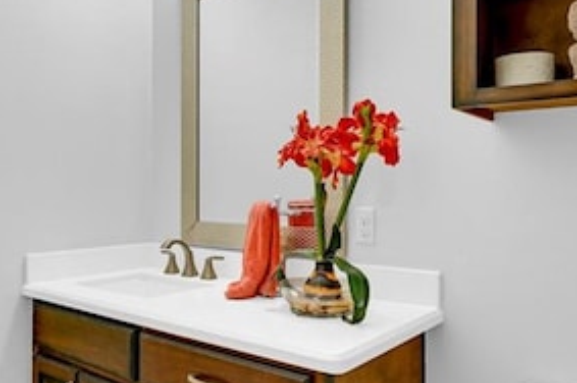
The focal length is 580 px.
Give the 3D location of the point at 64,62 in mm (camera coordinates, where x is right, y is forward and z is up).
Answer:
(-834, 2132, 484)

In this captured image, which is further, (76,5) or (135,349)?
(76,5)

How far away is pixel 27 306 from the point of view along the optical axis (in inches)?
80.5

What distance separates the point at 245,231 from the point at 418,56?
84cm

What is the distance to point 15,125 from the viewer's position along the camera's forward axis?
6.57ft

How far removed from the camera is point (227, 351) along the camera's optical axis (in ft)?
4.61

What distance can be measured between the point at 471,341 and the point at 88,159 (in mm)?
1515

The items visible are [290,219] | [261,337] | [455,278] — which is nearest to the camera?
[261,337]

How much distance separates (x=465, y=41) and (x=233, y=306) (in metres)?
0.96

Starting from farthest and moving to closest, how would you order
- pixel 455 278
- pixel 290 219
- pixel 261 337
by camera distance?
pixel 290 219 > pixel 455 278 > pixel 261 337

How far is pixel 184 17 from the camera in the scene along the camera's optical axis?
7.46 feet

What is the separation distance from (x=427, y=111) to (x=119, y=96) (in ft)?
4.21

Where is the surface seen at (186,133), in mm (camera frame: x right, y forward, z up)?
(-403, 2277, 233)

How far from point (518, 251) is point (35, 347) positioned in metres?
1.62

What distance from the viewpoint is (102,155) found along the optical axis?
226 centimetres

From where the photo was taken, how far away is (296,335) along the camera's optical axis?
1370 mm

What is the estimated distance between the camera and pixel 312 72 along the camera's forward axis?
1876 millimetres

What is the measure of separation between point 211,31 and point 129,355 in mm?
1227

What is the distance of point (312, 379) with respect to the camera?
1252 mm

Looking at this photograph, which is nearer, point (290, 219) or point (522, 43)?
point (522, 43)

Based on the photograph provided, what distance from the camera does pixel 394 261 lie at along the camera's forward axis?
5.64ft

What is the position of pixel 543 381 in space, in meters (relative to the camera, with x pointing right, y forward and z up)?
(0.64, 1.46, -0.48)

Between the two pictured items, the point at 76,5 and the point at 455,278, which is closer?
the point at 455,278
